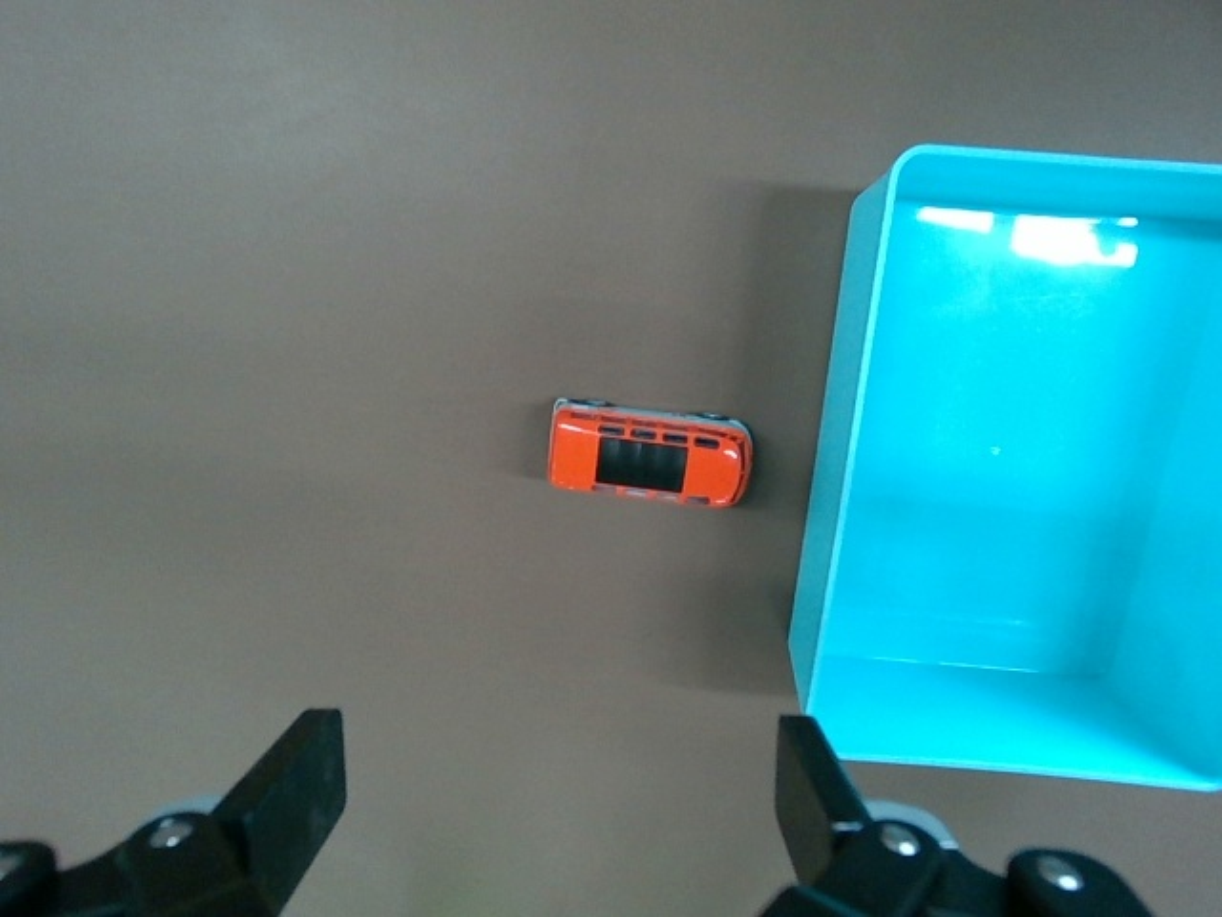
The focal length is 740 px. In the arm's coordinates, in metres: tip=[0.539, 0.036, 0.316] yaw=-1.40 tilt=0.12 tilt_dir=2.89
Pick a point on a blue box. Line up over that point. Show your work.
Blue box: at (1007, 606)
Spot straight below the gripper: (614, 463)
Error right in the picture ≈ 0.259 m
Error up in the picture ≈ -0.113 m
Picture right, in the arm's axes = (cos(yaw), sin(yaw)) = (cos(-1.40), sin(-1.40)) = (0.170, -0.985)
Picture up, in the arm's axes = (-sin(yaw), cos(yaw)) = (0.985, 0.170)
Move = error right × picture right + error up × picture up = 0.259 × (0.170, -0.985) + (-0.113) × (0.985, 0.170) = (-0.067, -0.274) m
Goal = tip + move = (0.539, 0.036) + (-0.067, -0.274) = (0.472, -0.238) m
Distance to move = √((-0.067)² + (-0.274)²) = 0.282 m
Lined up already (within 0.02 m)? 0.282 ≥ 0.02, so no
